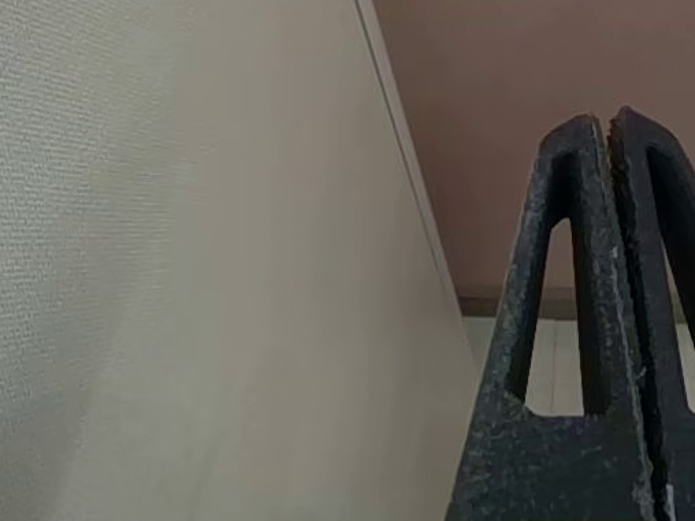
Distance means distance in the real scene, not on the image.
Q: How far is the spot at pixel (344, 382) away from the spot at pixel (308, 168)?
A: 121 millimetres.
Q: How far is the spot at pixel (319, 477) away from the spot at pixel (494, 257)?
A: 492 millimetres.
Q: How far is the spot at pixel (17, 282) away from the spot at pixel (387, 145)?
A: 353 millimetres.
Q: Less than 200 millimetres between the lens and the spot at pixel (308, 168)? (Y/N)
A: N.
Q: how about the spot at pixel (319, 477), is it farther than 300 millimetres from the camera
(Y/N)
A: Y.
